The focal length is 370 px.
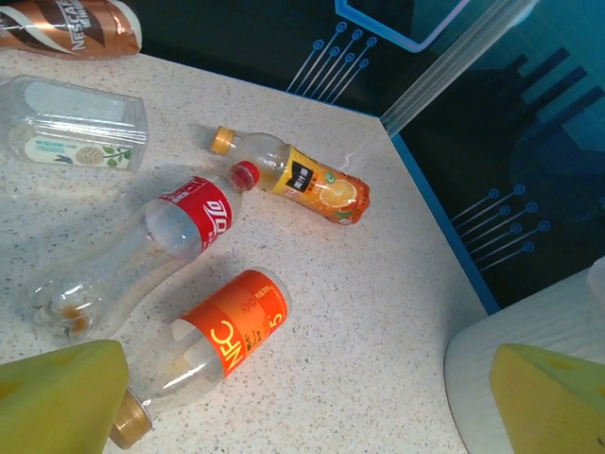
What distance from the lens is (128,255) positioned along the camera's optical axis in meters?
0.265

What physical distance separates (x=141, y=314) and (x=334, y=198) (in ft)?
0.824

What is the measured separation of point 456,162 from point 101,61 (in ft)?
2.019

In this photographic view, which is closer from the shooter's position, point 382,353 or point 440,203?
point 382,353

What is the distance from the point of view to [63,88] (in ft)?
0.969

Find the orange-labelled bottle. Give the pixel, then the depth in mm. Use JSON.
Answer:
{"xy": [232, 326], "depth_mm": 272}

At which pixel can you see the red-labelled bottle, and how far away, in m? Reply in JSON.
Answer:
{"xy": [188, 227], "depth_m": 0.297}

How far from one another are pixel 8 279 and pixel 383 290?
0.393 m

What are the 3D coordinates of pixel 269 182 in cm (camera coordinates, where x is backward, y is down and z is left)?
(-42.5, -5.1, 3.7)

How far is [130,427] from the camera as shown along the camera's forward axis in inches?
8.62

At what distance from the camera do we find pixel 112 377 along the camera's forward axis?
0.288 ft

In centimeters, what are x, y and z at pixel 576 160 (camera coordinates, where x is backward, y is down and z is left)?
(-57.1, -10.4, -42.9)

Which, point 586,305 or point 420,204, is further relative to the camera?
point 420,204

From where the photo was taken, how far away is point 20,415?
2.39 inches

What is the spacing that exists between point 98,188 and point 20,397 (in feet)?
1.018

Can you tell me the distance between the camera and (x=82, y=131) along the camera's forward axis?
0.294 meters

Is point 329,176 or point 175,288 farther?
point 329,176

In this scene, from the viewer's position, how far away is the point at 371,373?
0.401 m

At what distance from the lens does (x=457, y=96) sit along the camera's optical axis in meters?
0.715
